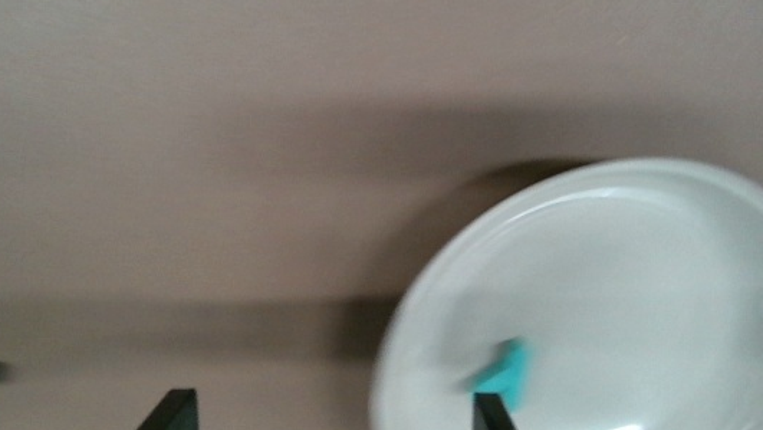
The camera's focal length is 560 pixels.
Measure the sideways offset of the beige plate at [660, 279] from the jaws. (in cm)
13.9 centimetres to the right
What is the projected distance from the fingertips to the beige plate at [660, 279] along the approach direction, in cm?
8.5 centimetres
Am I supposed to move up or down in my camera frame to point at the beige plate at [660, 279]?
up
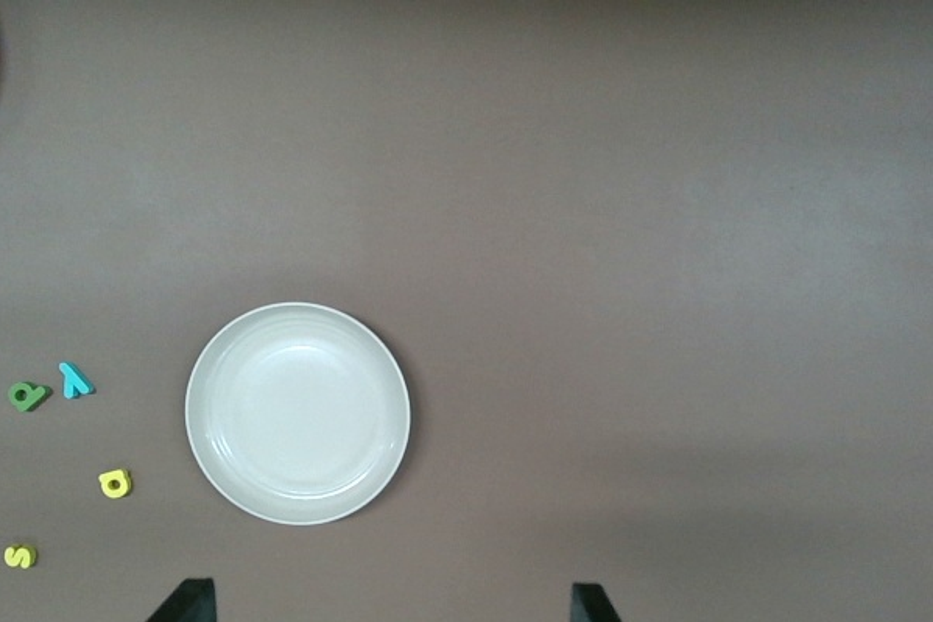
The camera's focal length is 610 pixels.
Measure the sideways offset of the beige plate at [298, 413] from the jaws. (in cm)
11.3 centimetres to the left
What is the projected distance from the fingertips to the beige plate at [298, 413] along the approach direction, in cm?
38.6 centimetres
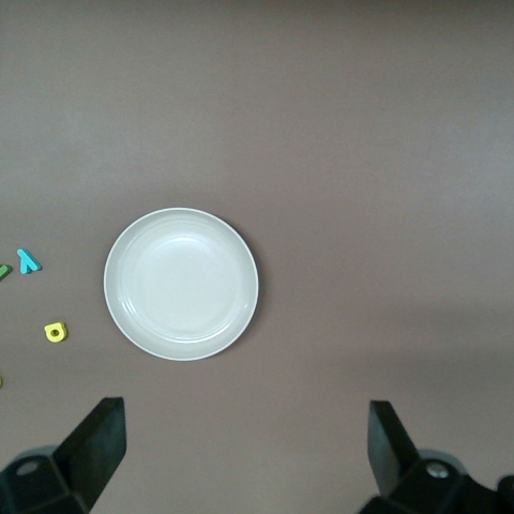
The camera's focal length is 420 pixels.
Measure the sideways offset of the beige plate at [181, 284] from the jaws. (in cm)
11.3 centimetres to the left
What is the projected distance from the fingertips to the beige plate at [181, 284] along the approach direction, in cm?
38.6 centimetres
